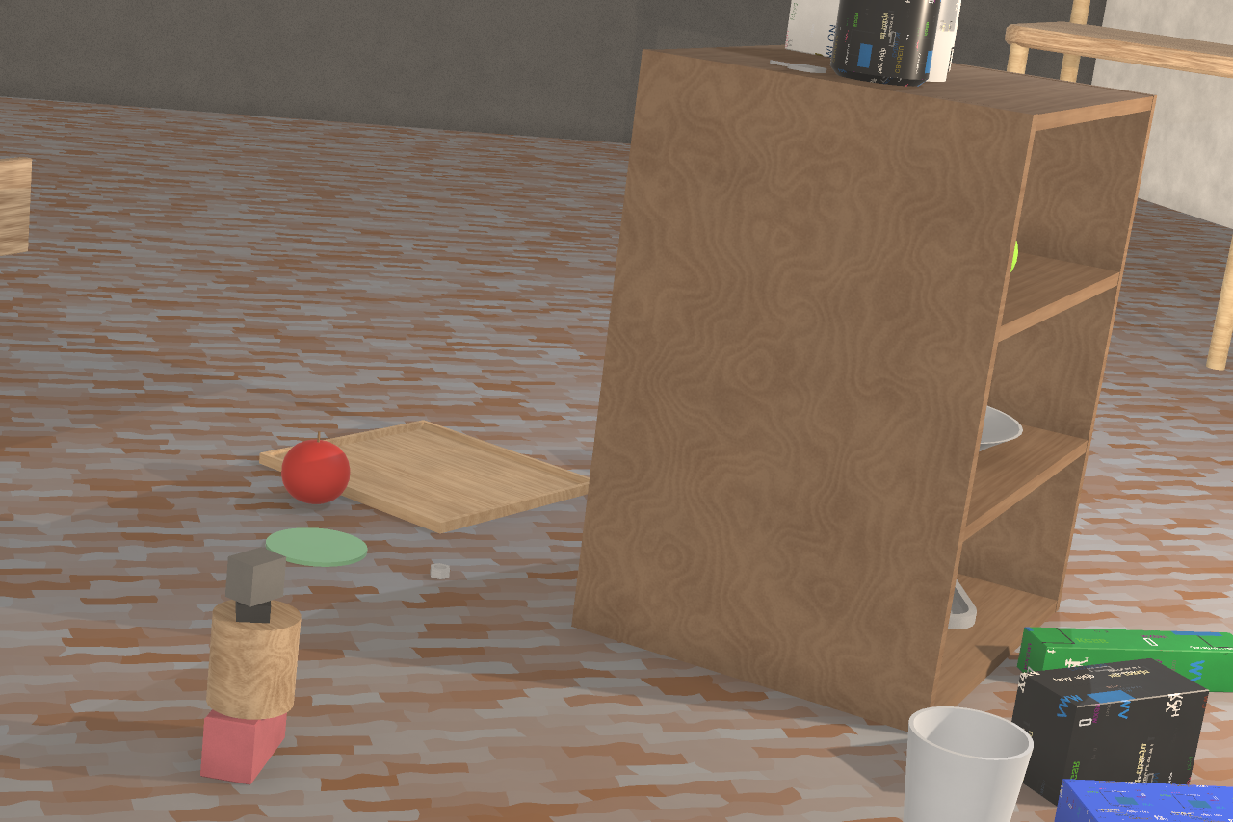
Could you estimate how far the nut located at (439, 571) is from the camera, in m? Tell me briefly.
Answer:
Looks like 1.72 meters.
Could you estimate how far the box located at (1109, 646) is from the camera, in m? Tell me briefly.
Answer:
1.66 meters.
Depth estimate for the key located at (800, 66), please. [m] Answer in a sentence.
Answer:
That's 1.52 meters.
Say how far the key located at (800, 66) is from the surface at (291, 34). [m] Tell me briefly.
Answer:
3.03 meters
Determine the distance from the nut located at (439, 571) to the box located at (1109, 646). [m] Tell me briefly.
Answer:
Straight line: 0.57 meters.
